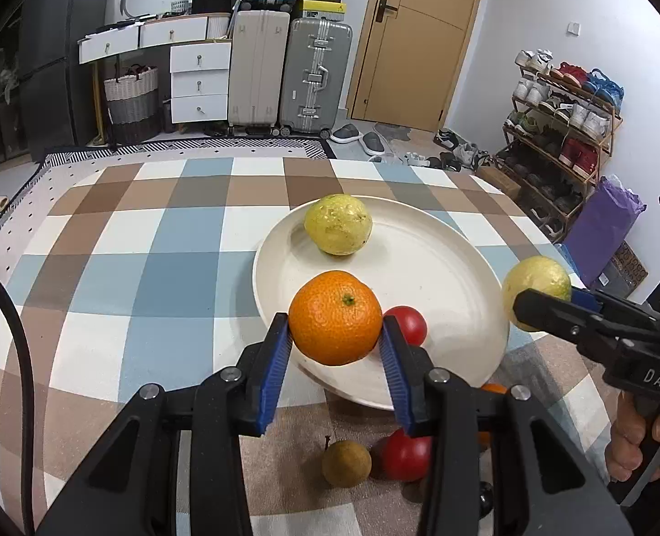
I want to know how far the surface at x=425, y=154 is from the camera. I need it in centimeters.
198.7 cm
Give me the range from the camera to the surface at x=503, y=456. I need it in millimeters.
51 mm
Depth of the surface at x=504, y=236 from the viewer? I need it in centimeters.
35.4 cm
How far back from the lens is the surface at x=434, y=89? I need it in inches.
81.8 in
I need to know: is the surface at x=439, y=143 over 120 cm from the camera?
yes
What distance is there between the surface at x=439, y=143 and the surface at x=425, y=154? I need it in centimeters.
42.1 cm
